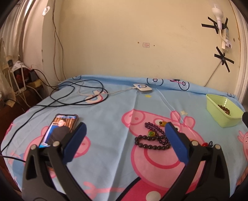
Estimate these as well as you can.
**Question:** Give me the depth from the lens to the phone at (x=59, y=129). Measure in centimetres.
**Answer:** 18 centimetres.

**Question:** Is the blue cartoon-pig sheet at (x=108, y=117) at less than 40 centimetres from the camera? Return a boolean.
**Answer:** True

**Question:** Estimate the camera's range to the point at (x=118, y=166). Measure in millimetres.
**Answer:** 129 millimetres.

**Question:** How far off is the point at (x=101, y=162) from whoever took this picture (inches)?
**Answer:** 5 inches.

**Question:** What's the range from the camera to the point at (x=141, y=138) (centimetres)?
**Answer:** 19 centimetres.

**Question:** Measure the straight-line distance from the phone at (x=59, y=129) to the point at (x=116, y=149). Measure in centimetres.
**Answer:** 14 centimetres.

